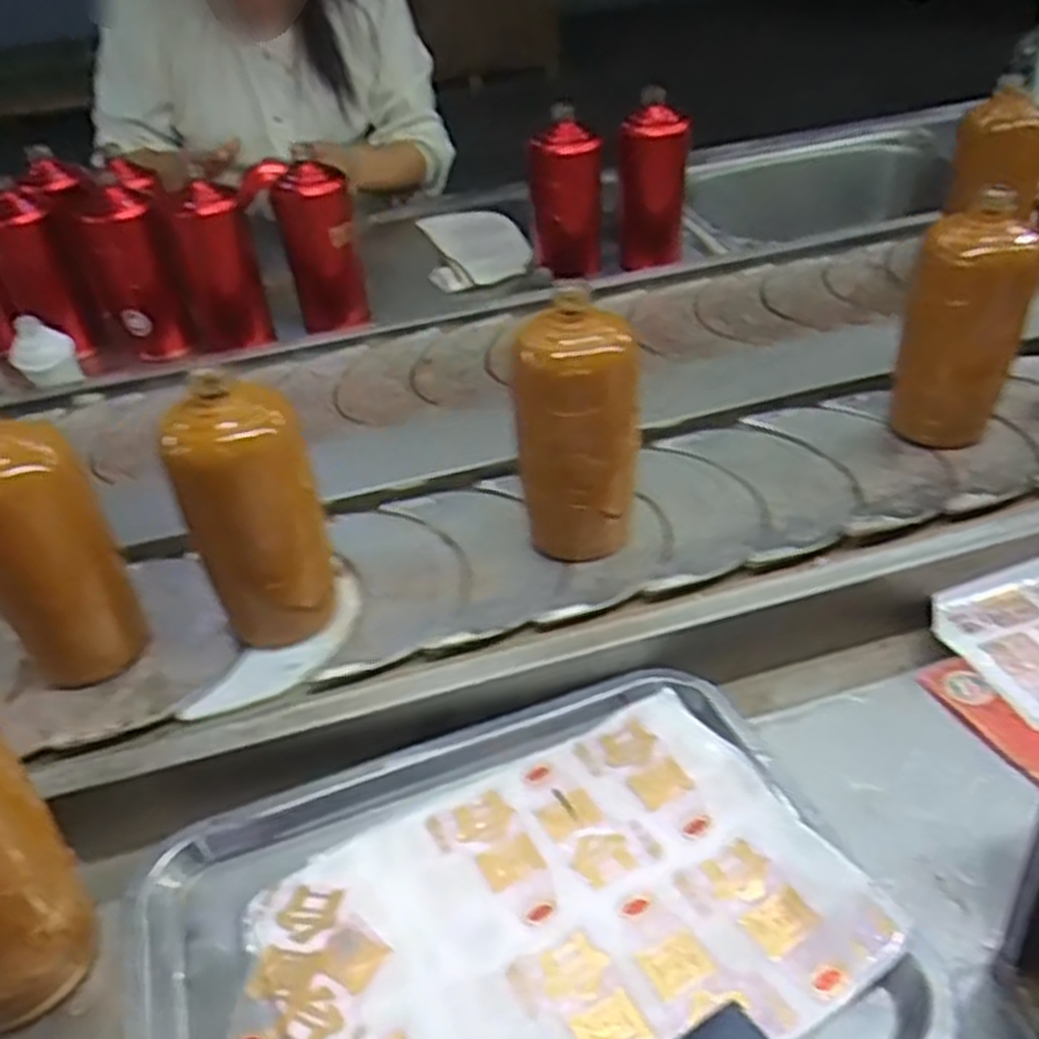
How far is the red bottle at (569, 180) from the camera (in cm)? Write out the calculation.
Edges: (564, 102), (564, 279)
Real size ≈ 19.1 cm
Size in pixels = 279 - 102 = 177 px
Focal length ≈ 900 px
Distance = focal length · real size / size in pixels = 900 · 19.1 / 177 = 97.1 cm
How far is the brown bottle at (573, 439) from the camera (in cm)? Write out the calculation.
Edges: (573, 284), (573, 562)
Real size ≈ 18.5 cm
Size in pixels = 562 - 284 = 278 px
Distance = focal length · real size / size in pixels = 900 · 18.5 / 278 = 59.9 cm
